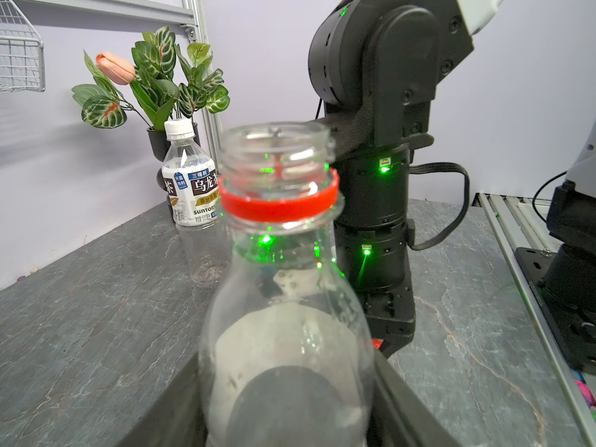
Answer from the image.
range to the surface at (553, 173): 54.8 centimeters
estimated depth of the surface at (528, 319): 31.1 centimeters
the surface at (438, 361) z-depth: 26.9 centimeters
more distant of the surface at (66, 305) / the surface at (538, 350): the surface at (66, 305)
